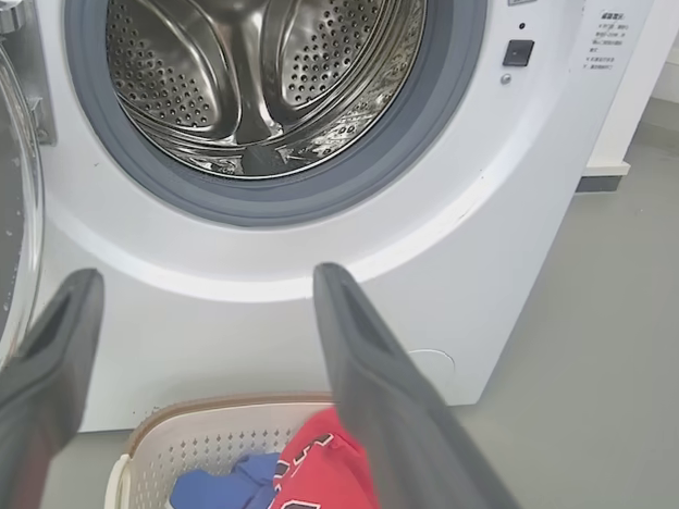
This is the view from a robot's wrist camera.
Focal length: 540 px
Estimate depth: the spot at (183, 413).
52.4 cm

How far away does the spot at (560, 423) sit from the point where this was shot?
79.7 cm

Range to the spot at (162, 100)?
77.4 cm

